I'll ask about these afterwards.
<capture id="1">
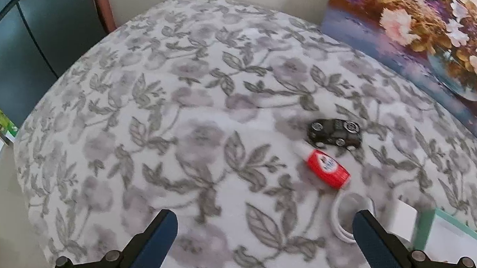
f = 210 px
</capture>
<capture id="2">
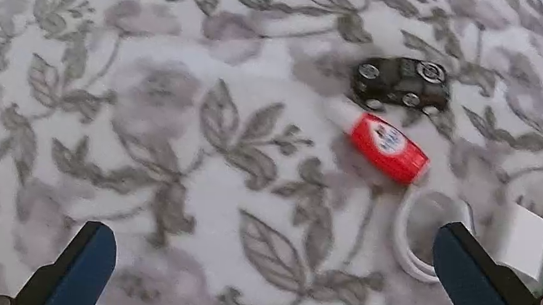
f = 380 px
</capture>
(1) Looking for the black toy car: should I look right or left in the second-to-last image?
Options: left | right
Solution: right
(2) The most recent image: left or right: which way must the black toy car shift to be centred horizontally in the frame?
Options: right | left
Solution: left
